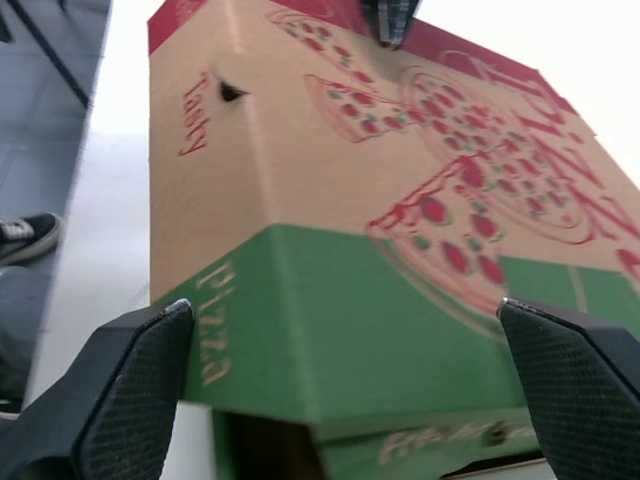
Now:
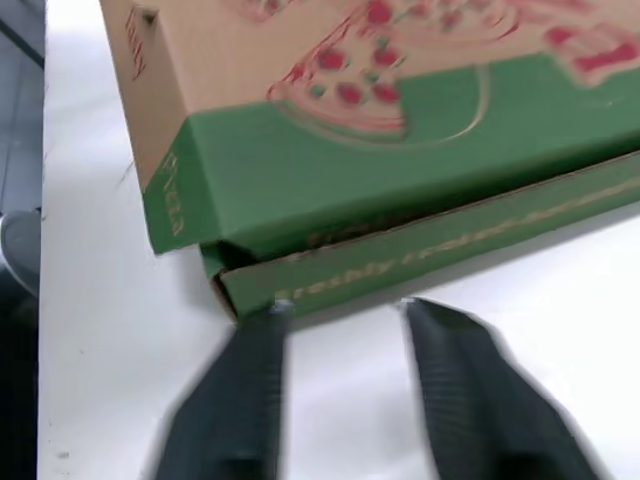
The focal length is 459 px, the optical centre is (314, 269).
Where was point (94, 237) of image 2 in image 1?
hidden
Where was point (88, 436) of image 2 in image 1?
out of view
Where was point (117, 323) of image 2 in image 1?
hidden
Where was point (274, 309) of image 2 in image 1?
on the gripper
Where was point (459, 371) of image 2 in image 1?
on the gripper
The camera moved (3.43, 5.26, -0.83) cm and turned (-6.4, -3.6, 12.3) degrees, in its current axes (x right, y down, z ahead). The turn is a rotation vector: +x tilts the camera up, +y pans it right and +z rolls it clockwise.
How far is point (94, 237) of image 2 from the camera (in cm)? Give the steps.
In image 1: hidden, so can't triangulate
Depth by eye ≈ 20.7 cm
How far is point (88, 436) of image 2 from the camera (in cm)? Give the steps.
In image 1: out of view, so can't triangulate
Depth by eye ≈ 15.9 cm
